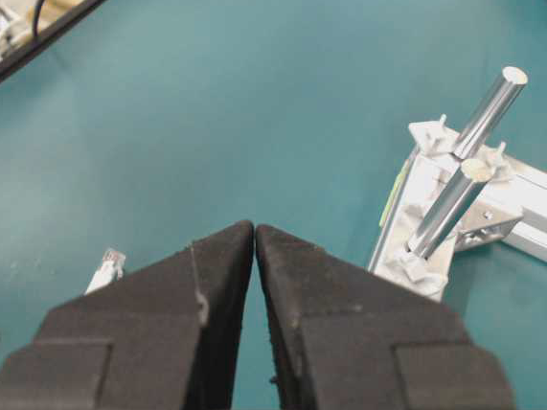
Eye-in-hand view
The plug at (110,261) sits 10.5 in from the camera.
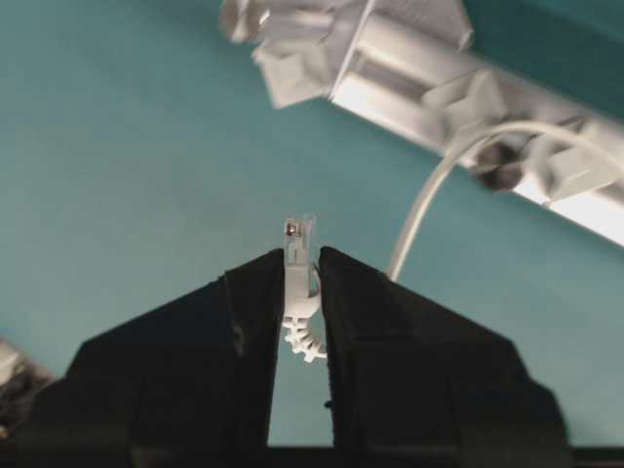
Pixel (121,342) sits 3.4 in from the camera.
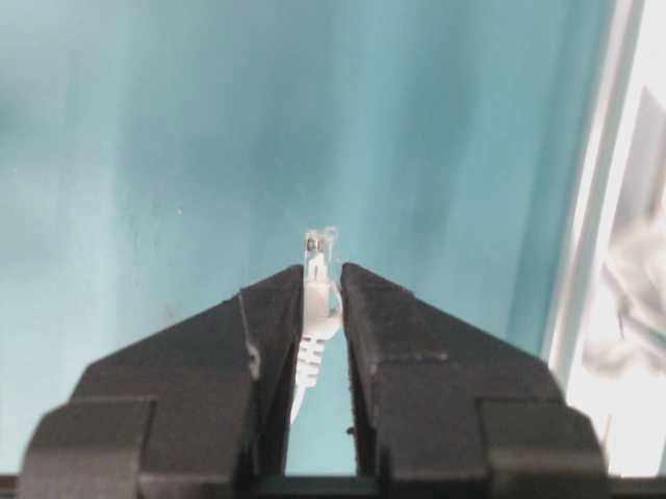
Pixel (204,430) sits 2.9 in from the camera.
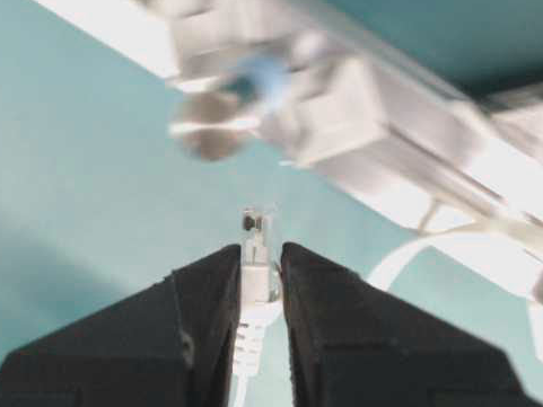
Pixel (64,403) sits 2.9 in from the camera.
